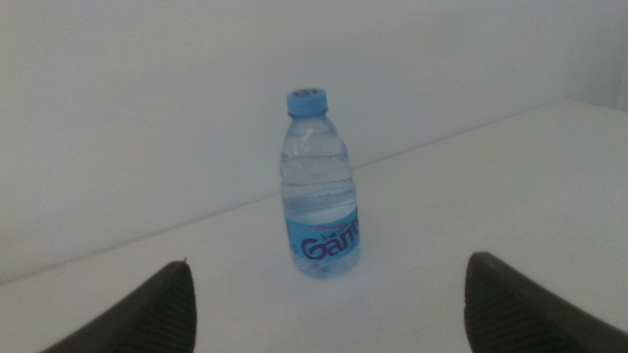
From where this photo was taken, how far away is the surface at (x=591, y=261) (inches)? 15.1 inches
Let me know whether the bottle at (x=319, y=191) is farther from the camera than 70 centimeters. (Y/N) N
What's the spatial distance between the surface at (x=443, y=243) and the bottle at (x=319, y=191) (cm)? 15.6 centimeters
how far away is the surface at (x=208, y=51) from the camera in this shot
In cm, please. 45.5 centimeters
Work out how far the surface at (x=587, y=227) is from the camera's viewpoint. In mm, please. 424 millimeters
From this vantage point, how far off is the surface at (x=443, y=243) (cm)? 44.1 centimeters
